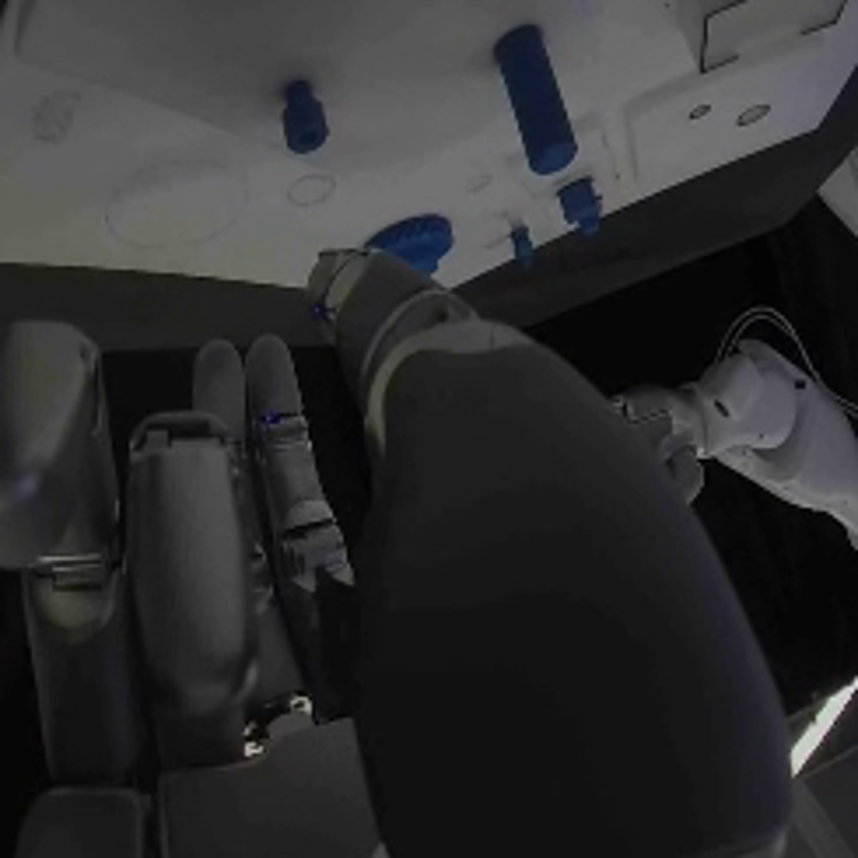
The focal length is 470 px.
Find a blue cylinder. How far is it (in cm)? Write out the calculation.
Location: (523, 61)
Opposite edges: (514, 32), (558, 169)
Size in the image = √((558 - 514)² + (169 - 32)²) = 144 px
Actual size ≈ 3.8 cm
Depth = focal length × actual size / size in the image = 470 × 3.8 / 144 = 12.4 cm
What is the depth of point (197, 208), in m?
0.183
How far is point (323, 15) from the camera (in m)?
0.102
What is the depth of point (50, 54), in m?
0.078
